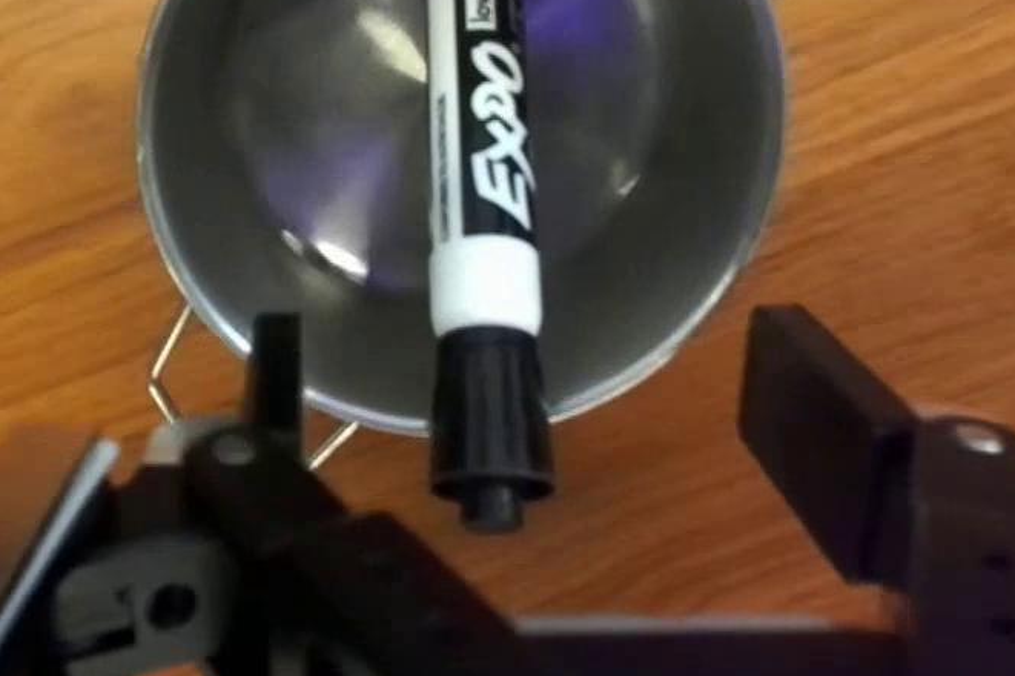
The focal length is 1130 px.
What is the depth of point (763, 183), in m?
0.17
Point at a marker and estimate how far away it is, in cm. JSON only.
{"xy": [489, 412], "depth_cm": 17.3}
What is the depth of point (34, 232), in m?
0.26
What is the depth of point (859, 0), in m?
0.23
